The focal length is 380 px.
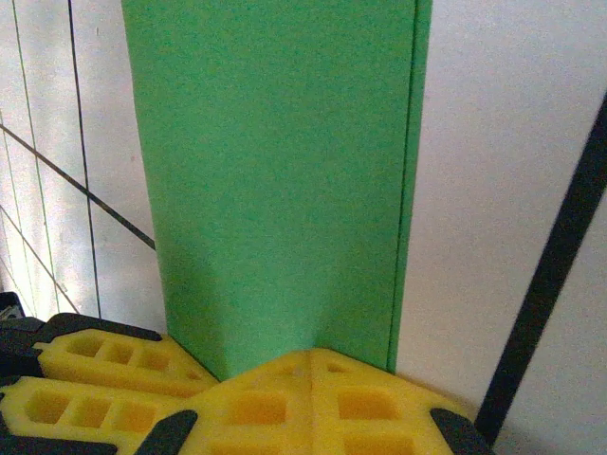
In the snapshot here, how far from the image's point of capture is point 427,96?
2.31 inches

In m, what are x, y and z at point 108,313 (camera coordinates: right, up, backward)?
(-0.108, -0.045, -0.206)

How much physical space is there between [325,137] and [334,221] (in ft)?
0.055

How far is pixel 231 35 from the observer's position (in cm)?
8.6

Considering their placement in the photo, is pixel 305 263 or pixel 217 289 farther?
pixel 217 289

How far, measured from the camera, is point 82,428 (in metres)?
0.099

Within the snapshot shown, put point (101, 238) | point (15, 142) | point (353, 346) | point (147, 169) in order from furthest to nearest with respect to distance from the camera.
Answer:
point (15, 142), point (101, 238), point (147, 169), point (353, 346)

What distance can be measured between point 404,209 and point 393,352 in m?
0.029

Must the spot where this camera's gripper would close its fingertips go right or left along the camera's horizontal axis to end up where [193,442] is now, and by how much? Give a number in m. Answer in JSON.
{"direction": "left", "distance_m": 0.018}

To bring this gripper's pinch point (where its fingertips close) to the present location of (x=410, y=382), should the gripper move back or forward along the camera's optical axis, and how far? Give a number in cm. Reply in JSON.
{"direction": "back", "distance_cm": 2.1}

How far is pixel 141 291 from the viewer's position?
0.164m

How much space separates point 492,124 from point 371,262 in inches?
1.27

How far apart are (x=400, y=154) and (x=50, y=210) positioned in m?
0.263

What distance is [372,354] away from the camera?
0.256 feet

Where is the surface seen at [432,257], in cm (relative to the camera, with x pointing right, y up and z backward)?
(2.2, -0.4, -6.4)

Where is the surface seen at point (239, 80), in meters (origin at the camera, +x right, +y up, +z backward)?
(-0.015, 0.036, -0.088)

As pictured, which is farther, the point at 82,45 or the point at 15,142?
the point at 15,142

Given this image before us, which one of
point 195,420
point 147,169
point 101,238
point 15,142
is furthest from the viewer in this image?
point 15,142

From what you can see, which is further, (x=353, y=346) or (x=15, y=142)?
(x=15, y=142)

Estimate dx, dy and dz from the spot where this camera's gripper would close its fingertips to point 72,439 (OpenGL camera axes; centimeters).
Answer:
(-6.1, -1.9, -0.2)

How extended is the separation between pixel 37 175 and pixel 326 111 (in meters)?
0.263

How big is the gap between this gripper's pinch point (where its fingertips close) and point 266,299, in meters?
0.021

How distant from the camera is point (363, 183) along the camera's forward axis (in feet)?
0.231

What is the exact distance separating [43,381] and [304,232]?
91 millimetres

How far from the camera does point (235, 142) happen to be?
9.4 centimetres

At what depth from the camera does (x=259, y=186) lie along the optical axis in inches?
3.59

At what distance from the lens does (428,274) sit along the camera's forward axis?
0.065 meters
